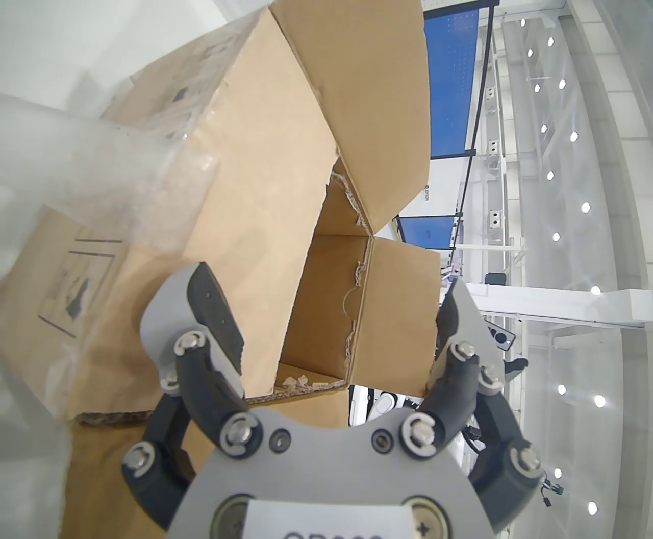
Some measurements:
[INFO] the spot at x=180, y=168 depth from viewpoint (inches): 4.1
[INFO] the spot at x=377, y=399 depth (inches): 88.6
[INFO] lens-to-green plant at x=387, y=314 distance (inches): No green plant visible
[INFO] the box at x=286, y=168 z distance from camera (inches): 6.7
